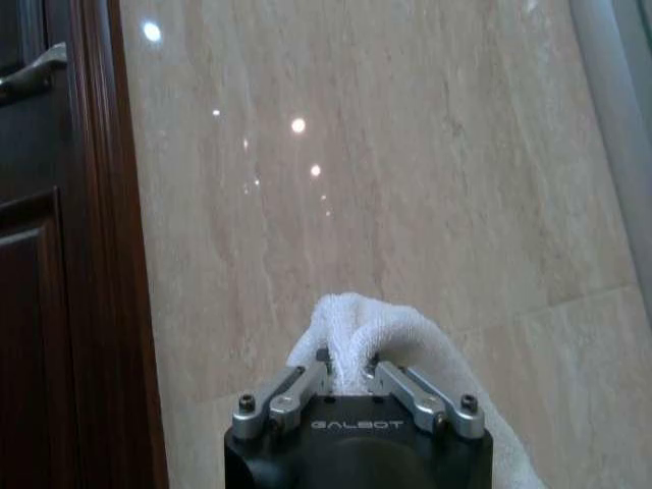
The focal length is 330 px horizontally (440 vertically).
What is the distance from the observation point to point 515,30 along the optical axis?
0.363m

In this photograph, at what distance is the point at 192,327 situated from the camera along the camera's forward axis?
1.188 ft

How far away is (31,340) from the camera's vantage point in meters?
0.486

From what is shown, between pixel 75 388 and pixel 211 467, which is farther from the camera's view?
pixel 75 388

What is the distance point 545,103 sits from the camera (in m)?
0.352

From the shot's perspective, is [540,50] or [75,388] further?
[75,388]

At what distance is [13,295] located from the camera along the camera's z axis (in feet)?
1.621

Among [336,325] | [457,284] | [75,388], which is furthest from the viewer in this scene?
[75,388]

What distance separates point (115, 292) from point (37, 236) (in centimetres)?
26.6

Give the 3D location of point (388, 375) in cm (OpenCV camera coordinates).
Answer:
(2.8, 4.5, 15.8)

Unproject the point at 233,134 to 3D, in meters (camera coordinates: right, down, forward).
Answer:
(-0.111, -0.099, 0.380)

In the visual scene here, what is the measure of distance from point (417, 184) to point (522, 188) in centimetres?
10.8

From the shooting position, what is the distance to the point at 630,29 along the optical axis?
317 millimetres

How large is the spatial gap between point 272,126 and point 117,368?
0.256 meters

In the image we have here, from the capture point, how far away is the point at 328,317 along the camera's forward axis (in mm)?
196

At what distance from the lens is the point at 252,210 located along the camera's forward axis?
0.369m

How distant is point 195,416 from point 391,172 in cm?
28.9

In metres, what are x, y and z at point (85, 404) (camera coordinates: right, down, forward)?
(-0.352, 0.167, 0.468)

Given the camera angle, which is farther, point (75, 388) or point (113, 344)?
point (75, 388)

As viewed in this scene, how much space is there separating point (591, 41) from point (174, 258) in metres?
0.479

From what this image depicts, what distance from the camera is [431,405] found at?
13.2 centimetres

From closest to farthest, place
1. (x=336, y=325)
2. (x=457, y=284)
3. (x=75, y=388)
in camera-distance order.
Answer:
1. (x=336, y=325)
2. (x=457, y=284)
3. (x=75, y=388)

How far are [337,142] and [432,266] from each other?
0.473 ft
